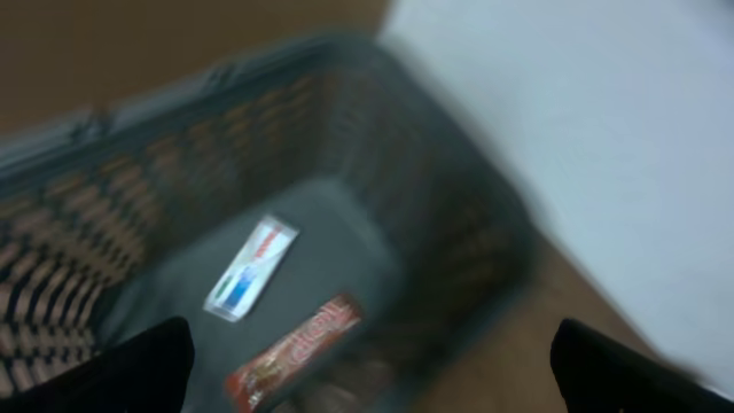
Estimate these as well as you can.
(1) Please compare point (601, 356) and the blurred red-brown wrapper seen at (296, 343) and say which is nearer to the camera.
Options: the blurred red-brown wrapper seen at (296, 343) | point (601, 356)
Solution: point (601, 356)
